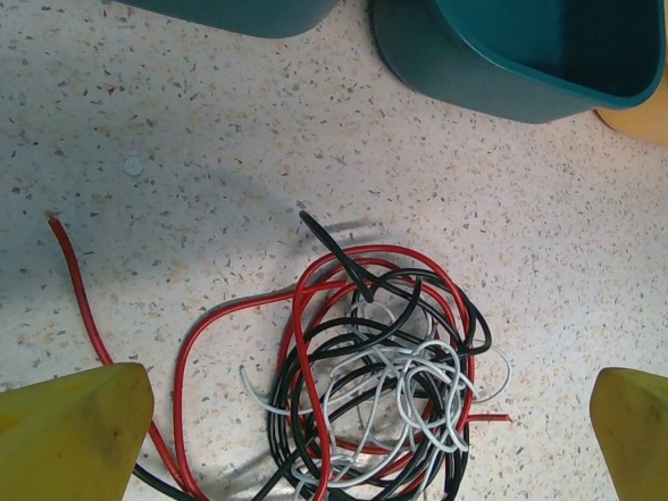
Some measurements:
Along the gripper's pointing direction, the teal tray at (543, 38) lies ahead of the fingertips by 9.9 inches.
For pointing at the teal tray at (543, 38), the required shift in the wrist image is up.
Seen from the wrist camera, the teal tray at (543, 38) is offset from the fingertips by 4.5 inches right.
